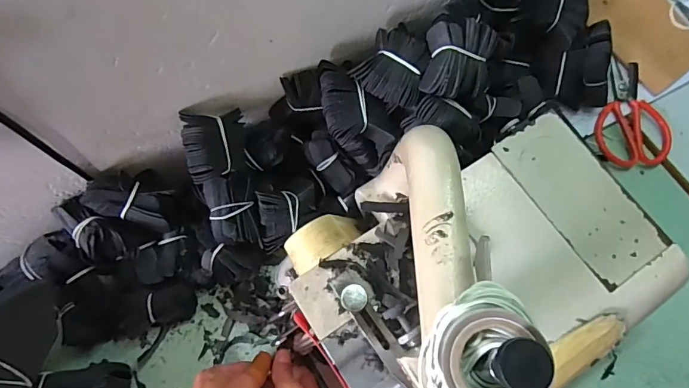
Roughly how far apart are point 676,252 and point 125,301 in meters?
0.57

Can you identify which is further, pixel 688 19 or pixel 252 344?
pixel 688 19

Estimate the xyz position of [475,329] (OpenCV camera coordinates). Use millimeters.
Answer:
(61, 63, 203)

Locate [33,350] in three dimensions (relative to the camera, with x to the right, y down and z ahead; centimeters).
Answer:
(-29.6, 14.9, 41.5)

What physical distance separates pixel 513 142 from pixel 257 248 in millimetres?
309

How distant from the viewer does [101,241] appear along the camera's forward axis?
449mm

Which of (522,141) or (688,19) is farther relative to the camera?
(688,19)

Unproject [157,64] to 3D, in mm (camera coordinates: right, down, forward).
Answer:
(-160, -111, 372)

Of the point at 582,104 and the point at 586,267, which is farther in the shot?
the point at 582,104

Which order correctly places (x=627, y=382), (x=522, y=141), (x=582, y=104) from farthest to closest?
(x=582, y=104), (x=627, y=382), (x=522, y=141)

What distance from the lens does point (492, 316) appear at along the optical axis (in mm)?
200

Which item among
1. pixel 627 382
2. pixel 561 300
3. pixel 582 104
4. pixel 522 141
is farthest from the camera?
pixel 582 104

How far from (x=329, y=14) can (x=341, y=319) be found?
0.30 metres

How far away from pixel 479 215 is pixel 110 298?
1.328 ft

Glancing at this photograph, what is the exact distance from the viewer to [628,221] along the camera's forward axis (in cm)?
43.3

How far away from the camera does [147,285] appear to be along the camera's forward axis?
49.4cm

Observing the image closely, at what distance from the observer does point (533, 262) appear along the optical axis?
1.363 feet

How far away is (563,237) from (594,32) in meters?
0.33

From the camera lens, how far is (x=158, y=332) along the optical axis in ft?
1.72

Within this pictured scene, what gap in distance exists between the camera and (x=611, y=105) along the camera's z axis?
61.4cm

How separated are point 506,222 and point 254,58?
29.6cm

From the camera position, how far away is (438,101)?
1.443 feet

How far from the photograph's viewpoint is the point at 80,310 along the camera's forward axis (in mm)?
476
